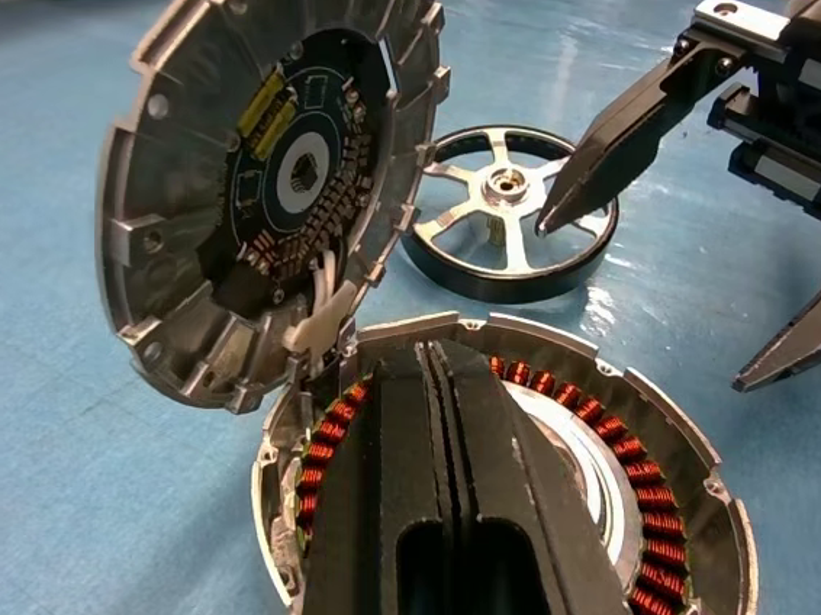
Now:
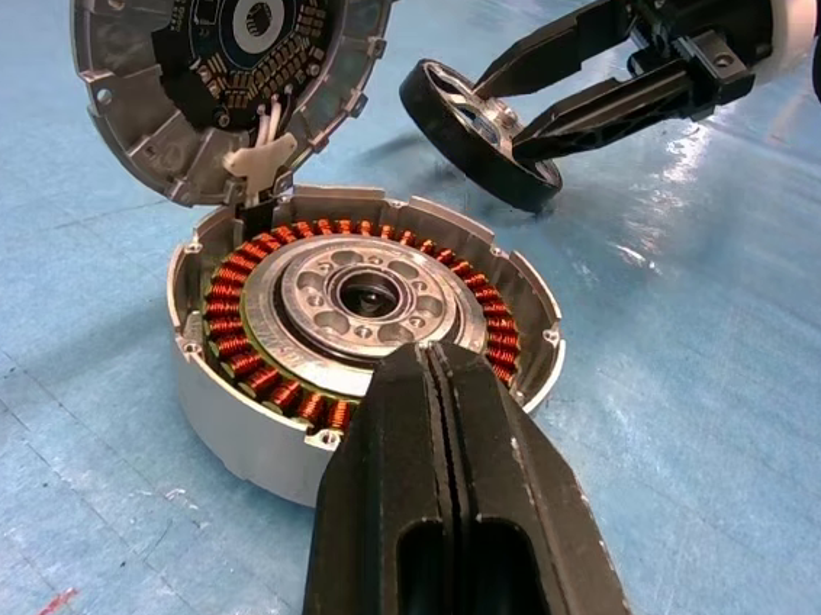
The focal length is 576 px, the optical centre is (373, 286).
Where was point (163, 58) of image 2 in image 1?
[209, 265]
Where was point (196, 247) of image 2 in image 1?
[271, 454]
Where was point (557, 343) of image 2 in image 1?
[730, 500]
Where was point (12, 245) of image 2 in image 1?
[36, 452]
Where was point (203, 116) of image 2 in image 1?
[257, 302]
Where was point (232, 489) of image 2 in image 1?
out of view
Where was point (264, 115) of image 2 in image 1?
[318, 269]
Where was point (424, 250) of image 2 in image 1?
[519, 380]
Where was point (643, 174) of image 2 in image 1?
[683, 193]
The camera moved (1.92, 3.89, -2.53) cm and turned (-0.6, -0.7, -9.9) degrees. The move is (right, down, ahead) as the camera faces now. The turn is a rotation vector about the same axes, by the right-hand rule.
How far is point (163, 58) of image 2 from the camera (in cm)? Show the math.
In image 1: (209, 265)
Lens distortion: small
With the camera's turn undone = (209, 265) rotated by (0.6, 0.7, 9.9) degrees = (223, 232)
Disparity in y = 232 - 58 = 174 px
Pixels from centre = 232 - 286 = -54 px
Depth = (focal length * move down - pixels from centre * move ahead) / disparity = (576 * 3.89 - (-54) * (-2.53)) / 174 = (2240.64 - 136.62) / 174 = 2104.02 / 174 = 12.1 cm
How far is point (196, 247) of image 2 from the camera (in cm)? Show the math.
In image 1: (271, 454)
Lens distortion: small
With the camera's turn undone = (271, 454) rotated by (0.6, 0.7, 9.9) degrees = (252, 428)
Disparity in y = 428 - 247 = 181 px
Pixels from centre = 428 - 286 = 142 px
Depth = (focal length * move down - pixels from centre * move ahead) / disparity = (576 * 3.89 - 142 * (-2.53)) / 181 = (2240.64 - (-359.26)) / 181 = 2599.9 / 181 = 14.4 cm
